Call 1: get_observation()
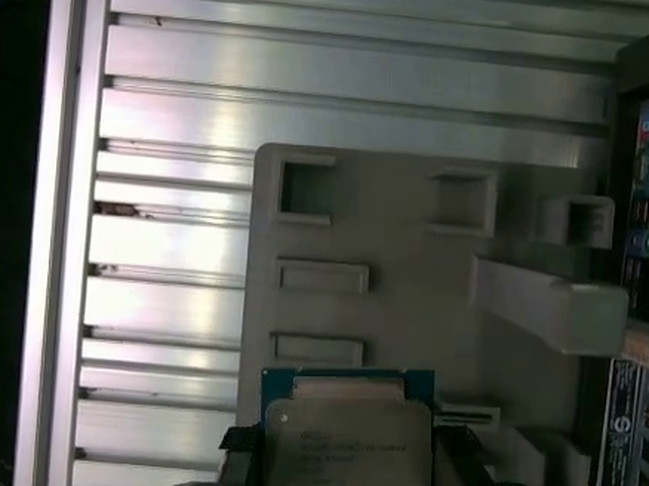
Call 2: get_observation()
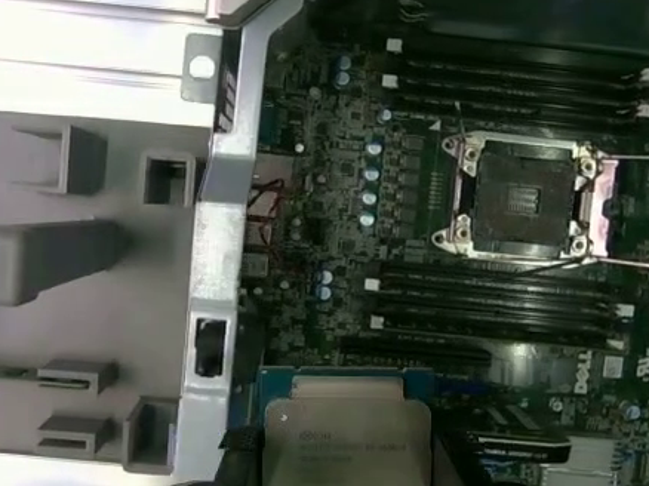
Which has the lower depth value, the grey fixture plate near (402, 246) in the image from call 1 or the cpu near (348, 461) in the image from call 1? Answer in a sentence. Between the cpu near (348, 461) in the image from call 1 and the grey fixture plate near (402, 246) in the image from call 1, the nearer to the camera turns out to be the cpu.
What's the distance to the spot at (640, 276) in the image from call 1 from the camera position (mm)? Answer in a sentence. The distance between the lens and the spot at (640, 276) in the image from call 1 is 347mm.
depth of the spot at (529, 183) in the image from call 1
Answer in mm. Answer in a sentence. The spot at (529, 183) in the image from call 1 is at a depth of 371mm.
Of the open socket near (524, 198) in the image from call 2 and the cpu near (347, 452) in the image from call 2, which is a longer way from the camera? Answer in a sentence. Of the open socket near (524, 198) in the image from call 2 and the cpu near (347, 452) in the image from call 2, the more distant from the viewpoint is the open socket.
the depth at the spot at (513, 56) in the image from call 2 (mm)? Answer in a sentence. In camera coordinates, the spot at (513, 56) in the image from call 2 has a depth of 344mm.
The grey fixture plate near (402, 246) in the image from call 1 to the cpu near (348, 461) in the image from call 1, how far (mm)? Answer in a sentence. From the grey fixture plate near (402, 246) in the image from call 1 to the cpu near (348, 461) in the image from call 1 it is 234mm.
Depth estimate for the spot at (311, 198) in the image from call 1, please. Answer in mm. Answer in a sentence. The spot at (311, 198) in the image from call 1 has a depth from the camera of 365mm.
